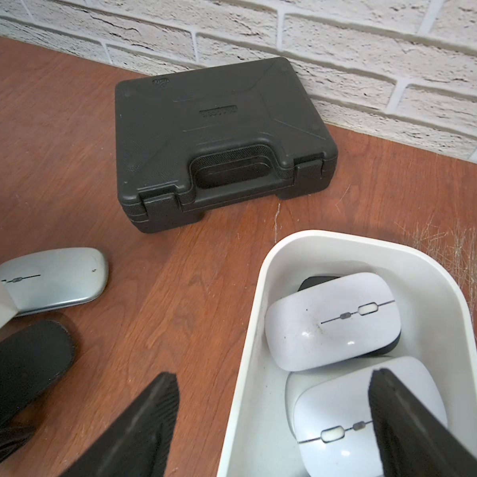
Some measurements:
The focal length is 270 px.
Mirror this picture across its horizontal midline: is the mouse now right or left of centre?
Right.
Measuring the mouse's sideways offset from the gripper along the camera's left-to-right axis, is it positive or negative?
Positive.
